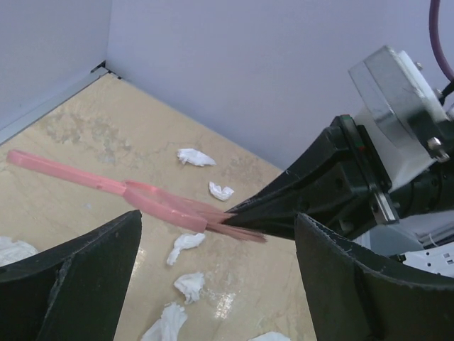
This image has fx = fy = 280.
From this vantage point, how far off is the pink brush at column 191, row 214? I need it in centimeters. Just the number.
20.4
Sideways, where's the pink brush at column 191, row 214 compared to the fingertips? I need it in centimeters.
2.1 left
